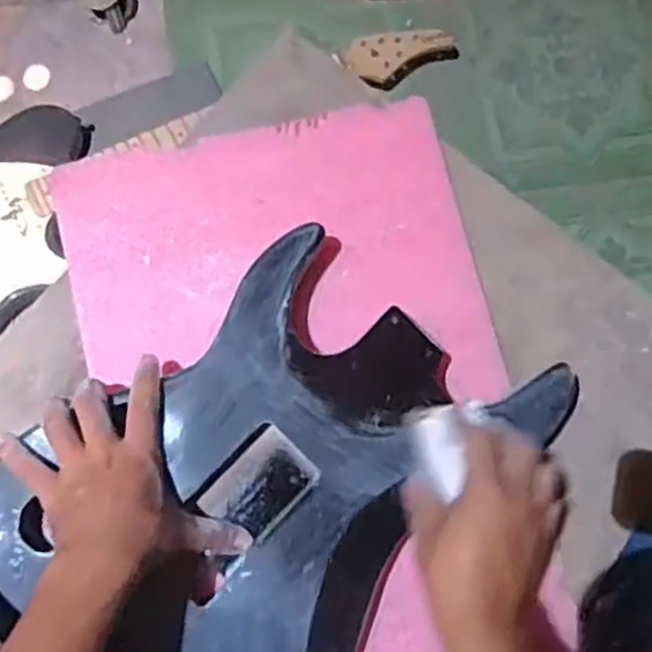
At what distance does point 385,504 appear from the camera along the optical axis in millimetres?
575

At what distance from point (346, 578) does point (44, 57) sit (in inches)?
35.61

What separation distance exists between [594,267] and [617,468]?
0.176 metres

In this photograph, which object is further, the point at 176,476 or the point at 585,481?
the point at 585,481

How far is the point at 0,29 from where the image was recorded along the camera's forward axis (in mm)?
1121

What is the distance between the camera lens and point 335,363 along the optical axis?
1.944 ft

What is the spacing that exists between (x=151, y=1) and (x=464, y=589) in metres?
0.983

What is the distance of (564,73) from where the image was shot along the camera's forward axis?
1.149 meters

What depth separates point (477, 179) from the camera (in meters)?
0.676

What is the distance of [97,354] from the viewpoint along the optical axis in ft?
2.071

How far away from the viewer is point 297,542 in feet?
1.870

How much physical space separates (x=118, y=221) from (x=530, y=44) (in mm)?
799

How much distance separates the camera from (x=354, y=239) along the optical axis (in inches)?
25.81

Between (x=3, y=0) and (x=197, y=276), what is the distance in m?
0.751

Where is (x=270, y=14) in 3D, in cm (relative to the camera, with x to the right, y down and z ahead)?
(-8.4, -47.3, 114.1)

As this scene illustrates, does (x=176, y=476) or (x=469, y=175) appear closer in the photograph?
(x=176, y=476)

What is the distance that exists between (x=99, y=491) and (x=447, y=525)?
234 mm

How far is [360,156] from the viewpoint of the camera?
0.672 m

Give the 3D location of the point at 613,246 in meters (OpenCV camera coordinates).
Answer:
(0.421, -0.117, 1.104)

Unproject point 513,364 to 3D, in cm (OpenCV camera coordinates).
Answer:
(15.9, 3.2, 64.5)
